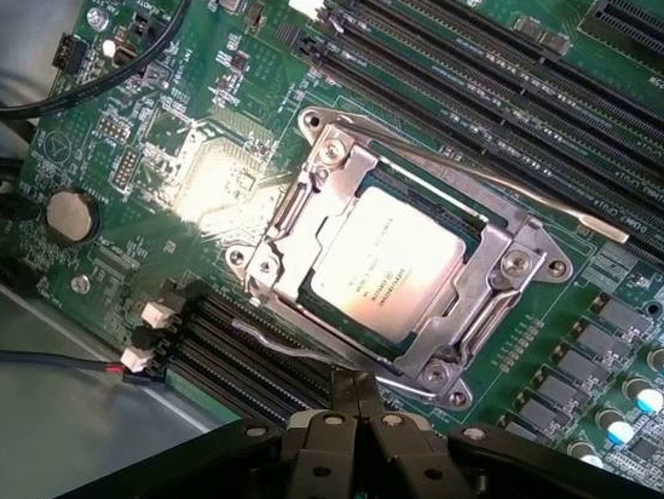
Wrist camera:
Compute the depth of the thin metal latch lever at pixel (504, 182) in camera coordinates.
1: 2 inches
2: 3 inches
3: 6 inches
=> 3
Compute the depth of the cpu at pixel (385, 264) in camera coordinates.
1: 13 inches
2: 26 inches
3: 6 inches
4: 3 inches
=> 3
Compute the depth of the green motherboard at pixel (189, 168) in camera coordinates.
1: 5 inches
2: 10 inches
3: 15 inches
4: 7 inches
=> 4
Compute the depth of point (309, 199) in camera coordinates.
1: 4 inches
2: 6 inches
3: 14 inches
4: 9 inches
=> 2
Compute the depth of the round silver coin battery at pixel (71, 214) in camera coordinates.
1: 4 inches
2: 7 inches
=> 2
